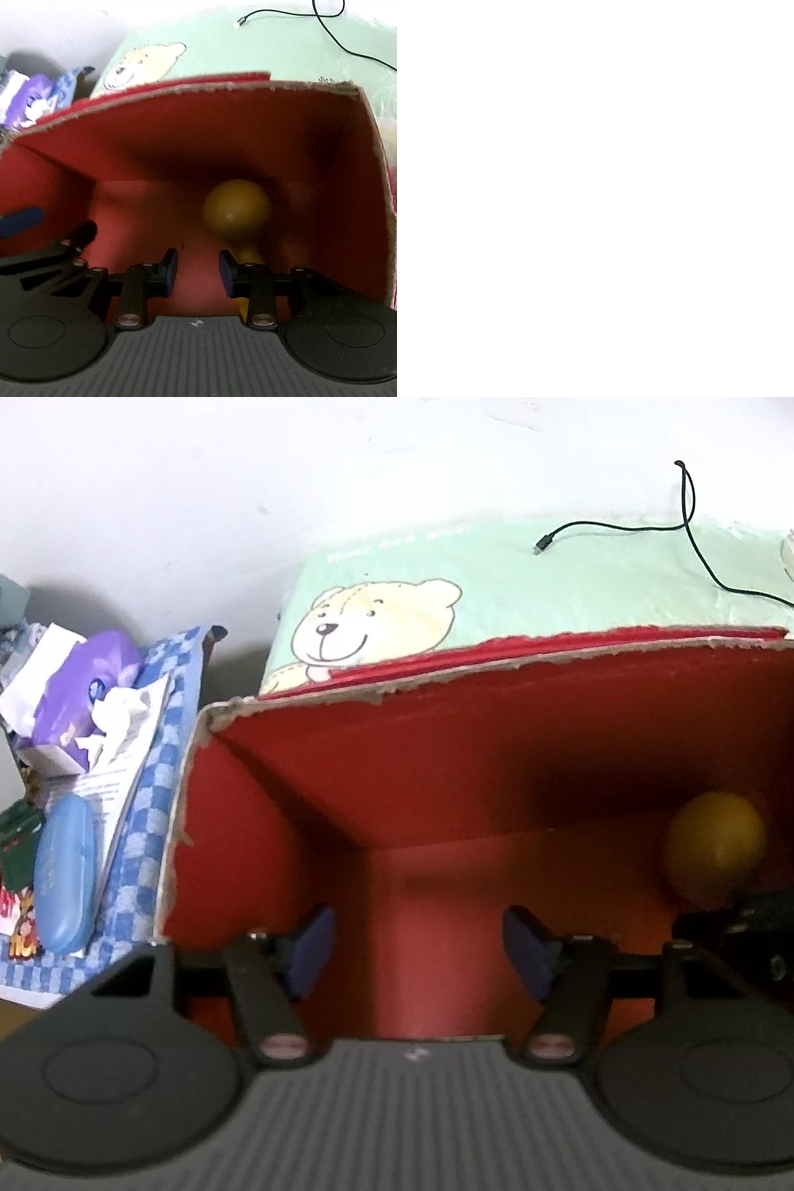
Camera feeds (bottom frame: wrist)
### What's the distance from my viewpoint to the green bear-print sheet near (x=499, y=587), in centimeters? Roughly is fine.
38 centimeters

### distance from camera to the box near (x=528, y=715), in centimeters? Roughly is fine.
16 centimeters

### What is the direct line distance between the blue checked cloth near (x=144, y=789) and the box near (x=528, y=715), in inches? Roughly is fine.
13 inches

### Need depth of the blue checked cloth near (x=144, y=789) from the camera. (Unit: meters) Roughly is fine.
0.34 meters

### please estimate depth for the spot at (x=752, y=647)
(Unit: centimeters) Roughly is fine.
13 centimeters

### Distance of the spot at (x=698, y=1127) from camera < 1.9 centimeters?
no

